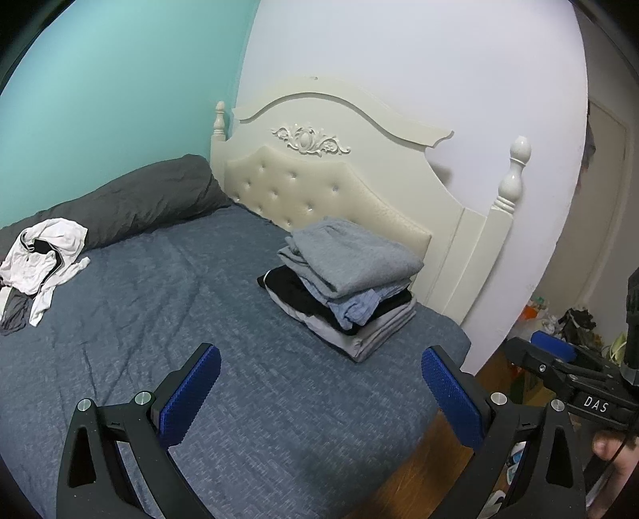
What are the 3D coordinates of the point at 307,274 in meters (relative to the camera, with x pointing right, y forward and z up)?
(-0.028, 0.505, -0.010)

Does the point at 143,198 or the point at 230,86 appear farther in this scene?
the point at 230,86

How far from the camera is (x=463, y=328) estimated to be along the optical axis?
75.6cm

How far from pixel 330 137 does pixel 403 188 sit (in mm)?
314

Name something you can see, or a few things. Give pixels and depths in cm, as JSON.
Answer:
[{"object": "blue bedspread", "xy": [160, 304], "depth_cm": 58.8}, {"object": "rolled dark grey duvet", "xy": [140, 200], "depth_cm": 81.0}, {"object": "cream headboard", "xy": [320, 188], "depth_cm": 84.2}]

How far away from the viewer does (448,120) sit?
1.865ft

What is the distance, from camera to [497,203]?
0.499m

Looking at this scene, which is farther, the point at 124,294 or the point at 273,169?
the point at 273,169

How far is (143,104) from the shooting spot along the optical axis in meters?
0.768

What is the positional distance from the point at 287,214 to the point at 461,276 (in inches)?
27.47

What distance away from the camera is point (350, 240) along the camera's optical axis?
0.533 m

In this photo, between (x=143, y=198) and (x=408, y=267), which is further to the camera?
(x=143, y=198)

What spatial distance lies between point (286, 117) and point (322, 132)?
20.4 centimetres

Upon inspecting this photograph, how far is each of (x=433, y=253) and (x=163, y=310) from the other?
2.609 feet

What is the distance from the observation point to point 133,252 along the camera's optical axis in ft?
2.474

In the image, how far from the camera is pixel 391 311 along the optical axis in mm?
560

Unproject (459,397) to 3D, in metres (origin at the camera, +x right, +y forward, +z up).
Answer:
(0.054, 0.075, -0.049)

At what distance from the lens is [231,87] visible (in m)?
1.079
